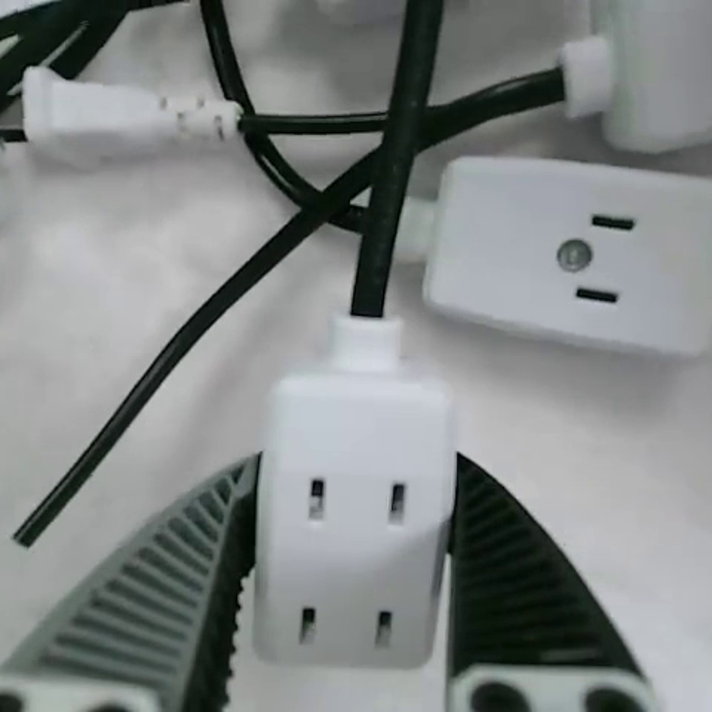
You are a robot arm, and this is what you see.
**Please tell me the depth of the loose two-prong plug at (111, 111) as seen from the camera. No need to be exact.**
Around 5 in

